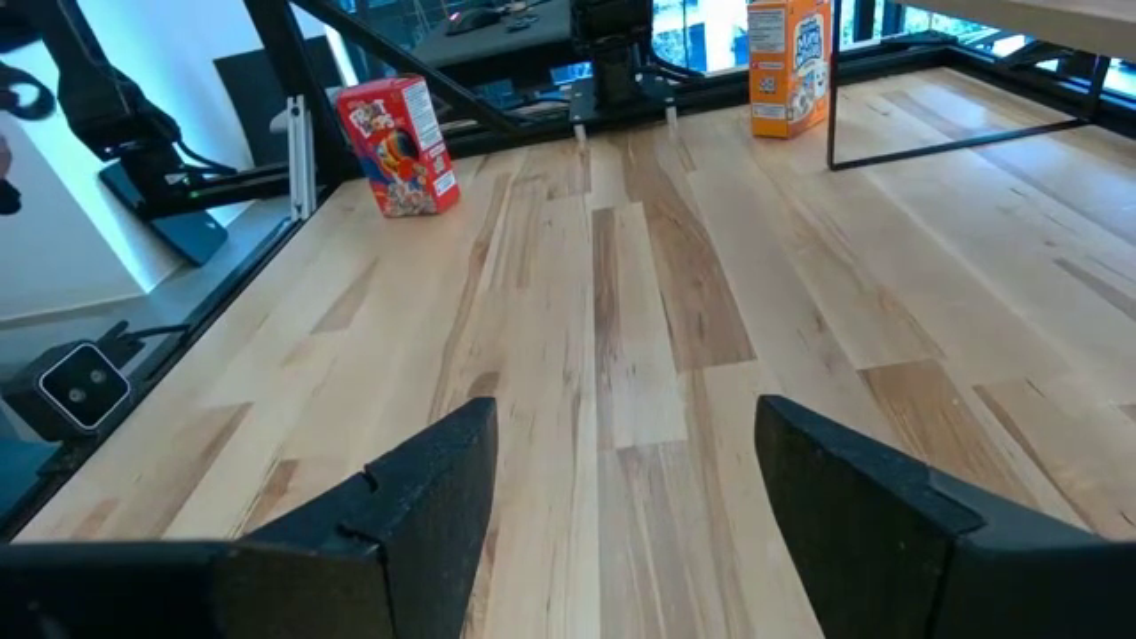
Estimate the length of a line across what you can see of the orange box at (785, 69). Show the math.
True size ≈ 7.7 cm
Endpoints: (749, 69), (828, 69)
Apparent size = 828 - 749 = 79 px
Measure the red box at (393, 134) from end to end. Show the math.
True size ≈ 12.6 cm
Endpoints: (376, 81), (420, 214)
Apparent size = √((420 - 376)² + (214 - 81)²) = 140 px
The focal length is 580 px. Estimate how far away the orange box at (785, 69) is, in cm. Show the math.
Depth = focal length · true size / apparent size = 580 · 7.7 / 79 = 56.5 cm
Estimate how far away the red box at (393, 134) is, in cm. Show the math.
Depth = focal length · true size / apparent size = 580 · 12.6 / 140 = 52.2 cm
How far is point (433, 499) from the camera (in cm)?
7.3
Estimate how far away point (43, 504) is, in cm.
32.6
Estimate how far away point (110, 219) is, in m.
2.731
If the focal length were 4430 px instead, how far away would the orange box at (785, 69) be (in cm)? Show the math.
Depth = focal length · true size / apparent size = 4430 · 7.7 / 79 = 431.8 cm
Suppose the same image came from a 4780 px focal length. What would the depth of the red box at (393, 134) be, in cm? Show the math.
Depth = focal length · true size / apparent size = 4780 · 12.6 / 140 = 430.2 cm
